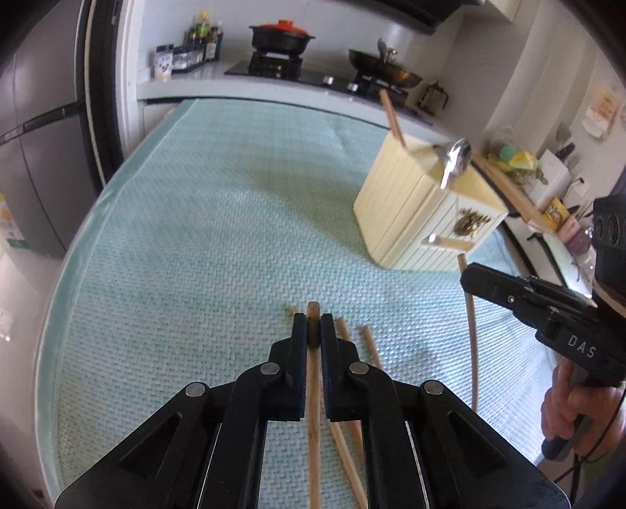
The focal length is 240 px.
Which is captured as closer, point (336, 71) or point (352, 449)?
point (352, 449)

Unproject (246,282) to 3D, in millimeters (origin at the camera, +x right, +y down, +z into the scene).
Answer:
(-61, 21, 222)

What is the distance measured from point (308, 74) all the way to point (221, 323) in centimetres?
95.1

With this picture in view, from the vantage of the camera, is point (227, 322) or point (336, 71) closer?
point (227, 322)

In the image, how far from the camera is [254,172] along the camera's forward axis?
1.086ft

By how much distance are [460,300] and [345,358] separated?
0.274 metres

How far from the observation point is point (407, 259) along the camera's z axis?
0.264m

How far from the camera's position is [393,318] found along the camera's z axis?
23.7 centimetres

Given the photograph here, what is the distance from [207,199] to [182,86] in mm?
479

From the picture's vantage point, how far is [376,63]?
61.1 cm

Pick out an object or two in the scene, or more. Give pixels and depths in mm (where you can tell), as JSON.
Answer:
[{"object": "pan", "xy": [387, 75], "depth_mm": 648}, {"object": "wooden chopstick", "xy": [313, 410], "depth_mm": 114}, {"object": "black pot", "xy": [281, 37]}, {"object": "teal woven mat", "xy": [195, 235], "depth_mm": 238}]

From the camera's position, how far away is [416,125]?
63.1 centimetres

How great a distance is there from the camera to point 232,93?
50.3 cm

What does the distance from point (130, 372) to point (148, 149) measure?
0.357m

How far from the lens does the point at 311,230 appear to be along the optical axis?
286 mm

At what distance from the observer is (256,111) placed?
490mm

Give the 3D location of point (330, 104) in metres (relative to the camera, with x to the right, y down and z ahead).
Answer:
(0.054, -0.428, 0.569)
